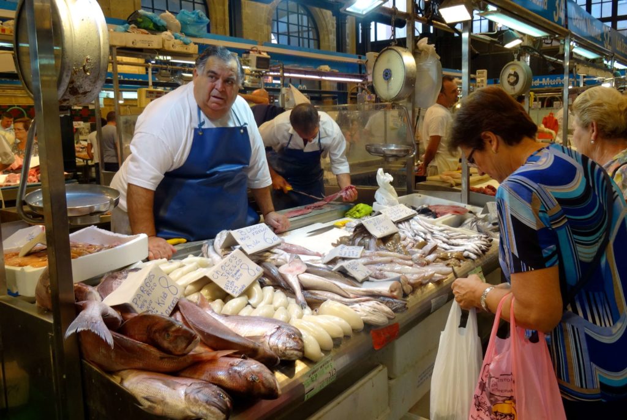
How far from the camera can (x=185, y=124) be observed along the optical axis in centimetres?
318

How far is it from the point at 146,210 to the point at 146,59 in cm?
355

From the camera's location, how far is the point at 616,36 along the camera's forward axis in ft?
36.0

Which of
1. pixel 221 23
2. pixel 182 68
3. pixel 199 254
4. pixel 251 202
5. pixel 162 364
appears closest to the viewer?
pixel 162 364

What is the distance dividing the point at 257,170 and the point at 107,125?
5625 mm

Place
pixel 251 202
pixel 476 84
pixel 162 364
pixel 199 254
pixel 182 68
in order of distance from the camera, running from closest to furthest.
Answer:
pixel 162 364
pixel 199 254
pixel 251 202
pixel 182 68
pixel 476 84

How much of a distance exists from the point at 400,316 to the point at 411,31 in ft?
11.3

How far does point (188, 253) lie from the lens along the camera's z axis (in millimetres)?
2922

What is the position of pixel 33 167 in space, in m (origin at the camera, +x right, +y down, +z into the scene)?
(-3.66, -0.55, 6.77)

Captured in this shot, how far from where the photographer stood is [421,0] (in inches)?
212

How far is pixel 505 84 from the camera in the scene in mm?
7965

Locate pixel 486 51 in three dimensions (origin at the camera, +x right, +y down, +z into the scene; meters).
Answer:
(6.03, -5.53, 18.03)

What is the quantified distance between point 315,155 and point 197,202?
2213mm

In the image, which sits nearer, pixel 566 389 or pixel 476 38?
pixel 566 389

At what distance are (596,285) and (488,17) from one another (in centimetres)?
406

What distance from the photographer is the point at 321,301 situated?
224 cm

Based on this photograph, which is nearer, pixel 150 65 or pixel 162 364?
pixel 162 364

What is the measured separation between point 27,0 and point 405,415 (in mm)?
2356

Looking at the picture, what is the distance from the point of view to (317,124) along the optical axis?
16.0 feet

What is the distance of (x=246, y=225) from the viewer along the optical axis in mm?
3639

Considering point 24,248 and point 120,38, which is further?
point 120,38

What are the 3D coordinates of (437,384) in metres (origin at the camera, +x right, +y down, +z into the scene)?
(0.50, 0.70, 2.07)

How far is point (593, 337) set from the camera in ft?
5.76
